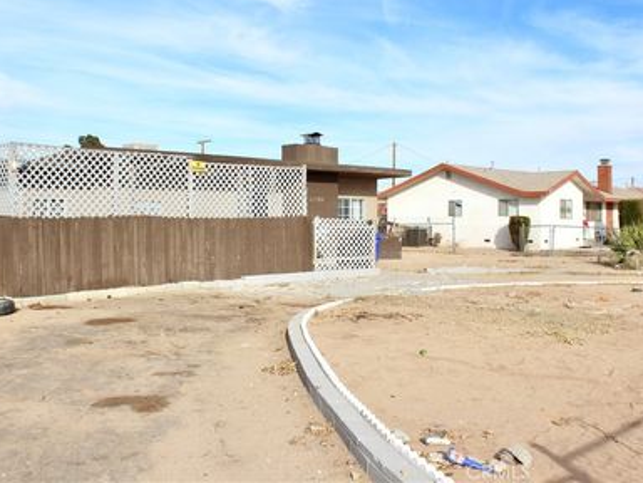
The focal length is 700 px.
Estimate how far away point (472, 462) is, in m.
4.406
